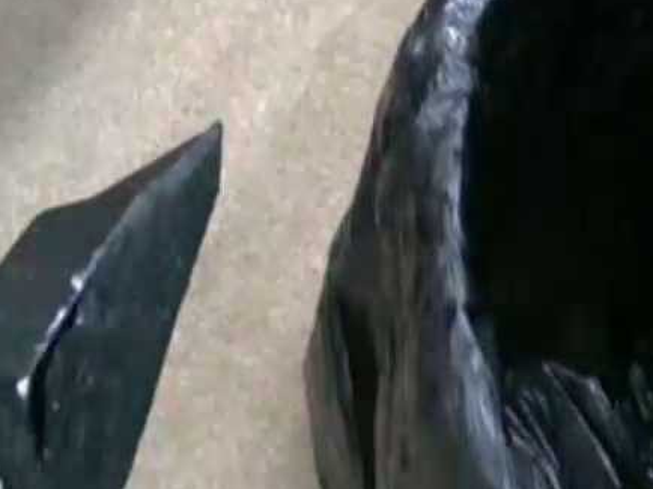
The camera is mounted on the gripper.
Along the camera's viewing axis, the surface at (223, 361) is 42.5 centimeters out.
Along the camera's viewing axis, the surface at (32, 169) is 45.1 centimeters out.
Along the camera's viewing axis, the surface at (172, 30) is 49.6 centimeters out.
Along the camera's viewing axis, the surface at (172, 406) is 41.5 centimeters out.
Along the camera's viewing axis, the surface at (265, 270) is 44.5 centimeters out.
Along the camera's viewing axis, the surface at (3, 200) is 44.2 centimeters out.
